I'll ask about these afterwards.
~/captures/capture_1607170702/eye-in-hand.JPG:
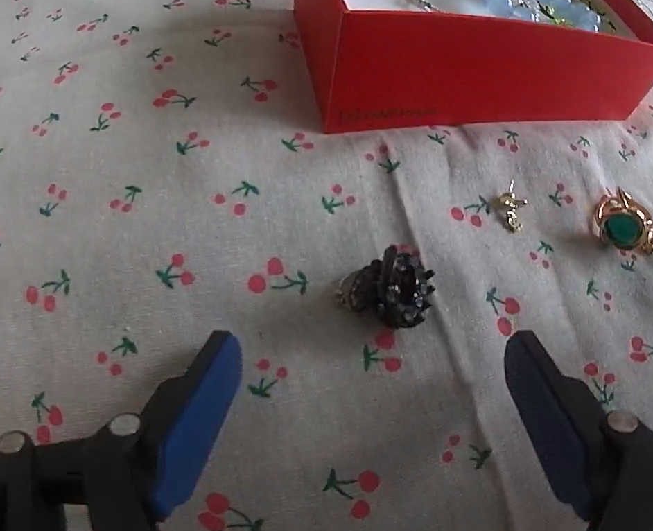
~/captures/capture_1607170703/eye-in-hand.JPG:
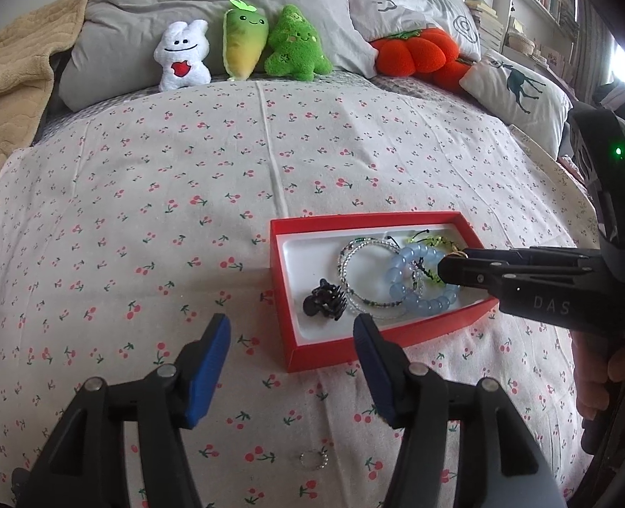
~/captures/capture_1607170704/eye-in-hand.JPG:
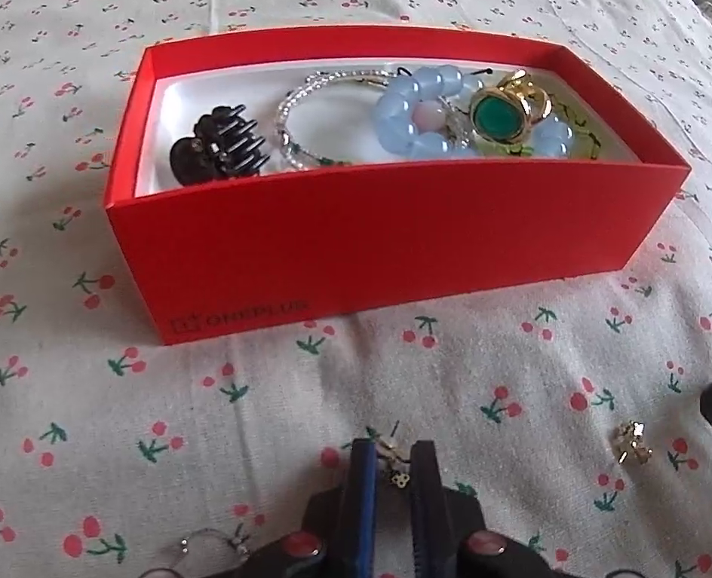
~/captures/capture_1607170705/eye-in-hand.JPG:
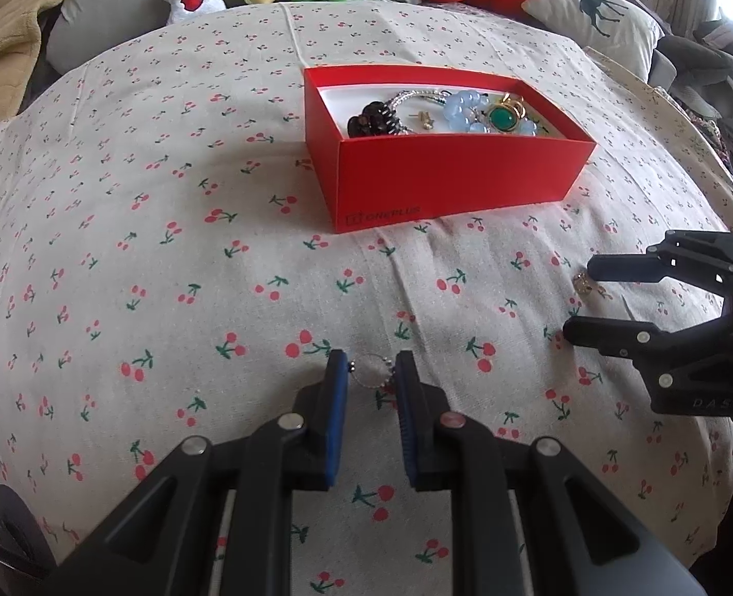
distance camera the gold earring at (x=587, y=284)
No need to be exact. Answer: 6 in
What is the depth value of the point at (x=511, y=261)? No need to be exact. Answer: 6 in
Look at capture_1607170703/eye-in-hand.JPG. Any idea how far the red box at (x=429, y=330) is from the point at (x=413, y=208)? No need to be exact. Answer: 6 in
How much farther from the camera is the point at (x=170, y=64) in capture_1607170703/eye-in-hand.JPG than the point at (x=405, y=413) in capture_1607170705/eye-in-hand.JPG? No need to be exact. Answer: 11 in
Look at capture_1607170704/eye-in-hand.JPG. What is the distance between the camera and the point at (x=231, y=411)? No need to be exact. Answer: 5 in
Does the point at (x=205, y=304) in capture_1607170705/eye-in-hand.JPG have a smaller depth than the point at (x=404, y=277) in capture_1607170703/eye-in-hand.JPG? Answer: yes
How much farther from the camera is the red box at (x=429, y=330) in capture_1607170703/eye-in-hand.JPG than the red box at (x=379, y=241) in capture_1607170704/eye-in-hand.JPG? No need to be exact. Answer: 2 in
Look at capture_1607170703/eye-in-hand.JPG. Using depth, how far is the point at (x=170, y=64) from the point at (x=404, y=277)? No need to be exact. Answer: 22 in
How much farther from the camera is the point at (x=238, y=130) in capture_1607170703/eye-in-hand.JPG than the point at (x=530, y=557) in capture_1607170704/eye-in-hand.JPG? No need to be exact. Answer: 10 in
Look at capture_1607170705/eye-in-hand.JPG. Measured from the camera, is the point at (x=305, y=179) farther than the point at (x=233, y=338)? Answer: yes
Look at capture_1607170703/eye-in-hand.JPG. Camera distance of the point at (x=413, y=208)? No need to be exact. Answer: 11 in
